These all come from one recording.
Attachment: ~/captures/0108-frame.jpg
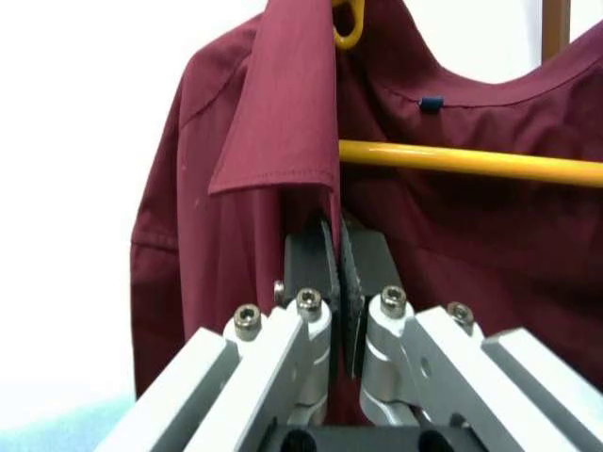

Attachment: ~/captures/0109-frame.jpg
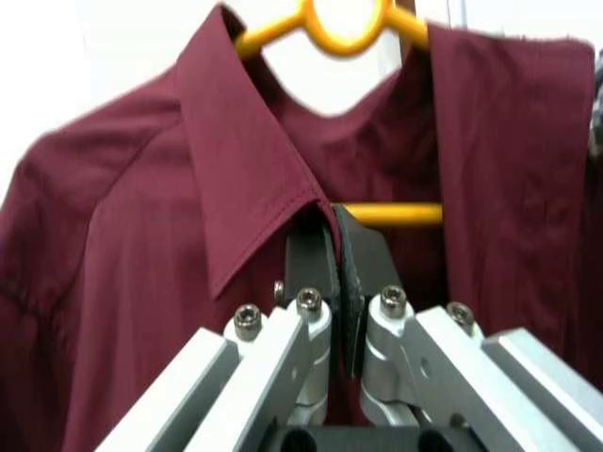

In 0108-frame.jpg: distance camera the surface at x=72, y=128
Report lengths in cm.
I'd estimate 53.0 centimetres.
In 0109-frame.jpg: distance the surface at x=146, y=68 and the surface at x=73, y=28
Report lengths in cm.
Best guess: 11.4 centimetres.
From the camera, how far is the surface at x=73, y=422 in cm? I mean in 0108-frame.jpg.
Roughly 48.8 centimetres.
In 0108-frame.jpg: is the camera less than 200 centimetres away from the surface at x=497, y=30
Yes
